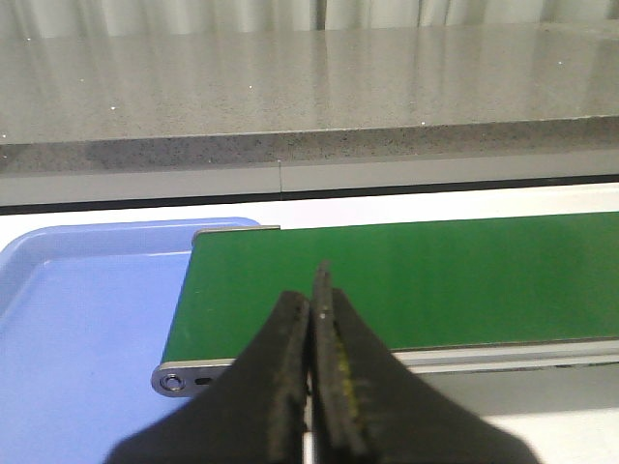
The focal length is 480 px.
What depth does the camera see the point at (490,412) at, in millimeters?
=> 352 mm
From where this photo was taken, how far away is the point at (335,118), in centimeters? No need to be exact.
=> 60 cm
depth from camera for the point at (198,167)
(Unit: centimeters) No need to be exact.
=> 58 cm
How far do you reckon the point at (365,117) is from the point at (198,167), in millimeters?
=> 215 mm
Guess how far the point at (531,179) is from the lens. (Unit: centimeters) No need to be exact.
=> 62 cm
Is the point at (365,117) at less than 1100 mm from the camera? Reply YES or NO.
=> YES
